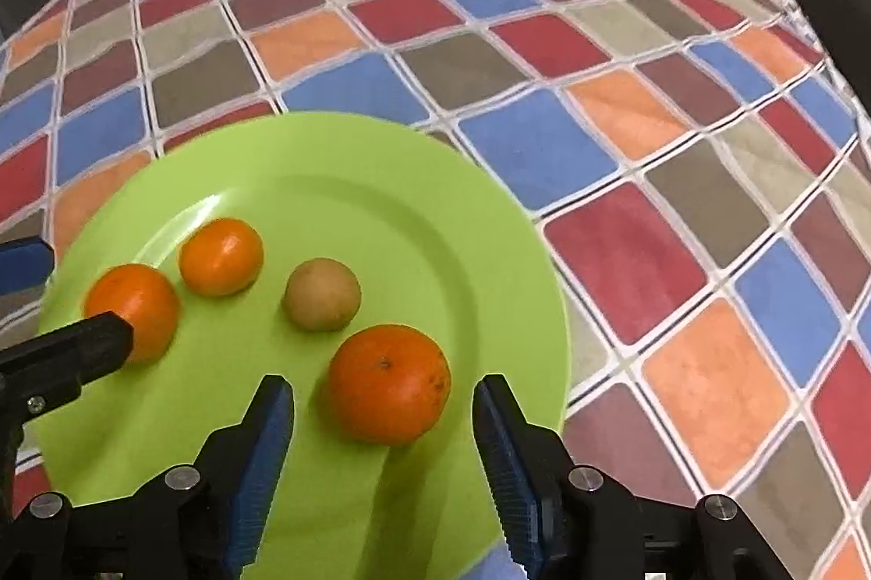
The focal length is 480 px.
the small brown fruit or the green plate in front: green plate
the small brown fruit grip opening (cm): 2.8
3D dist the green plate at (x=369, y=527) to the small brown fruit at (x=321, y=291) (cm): 8.3
